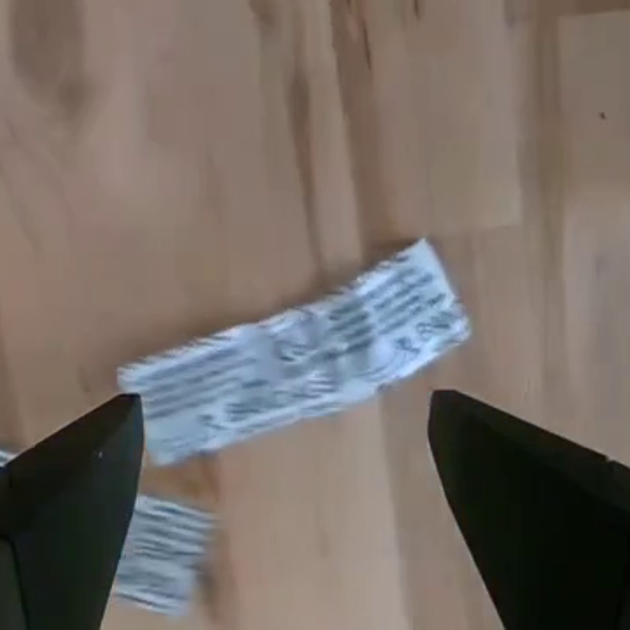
Prompt: What forward advance puts the fingertips level with the white bandage packet near (287, 368)? Roughly is fine. Tell me briefly.
Response: Still 3cm.

